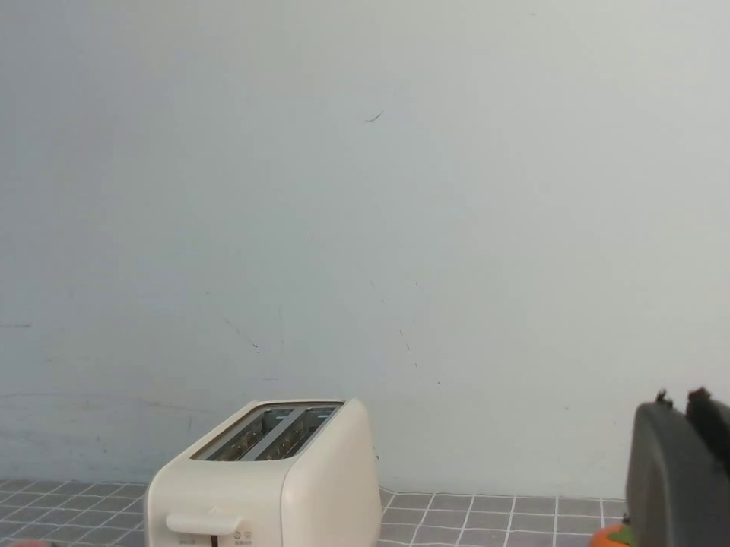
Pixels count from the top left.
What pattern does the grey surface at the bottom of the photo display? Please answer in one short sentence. The grey surface displays a grid of pale lines resembling tiles.
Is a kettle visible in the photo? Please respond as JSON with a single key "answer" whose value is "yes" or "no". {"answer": "no"}
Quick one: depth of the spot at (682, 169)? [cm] 69.9 centimetres
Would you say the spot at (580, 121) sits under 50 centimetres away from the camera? no
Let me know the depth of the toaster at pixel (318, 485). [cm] 53.7 centimetres
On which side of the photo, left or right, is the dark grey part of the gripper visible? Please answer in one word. Right
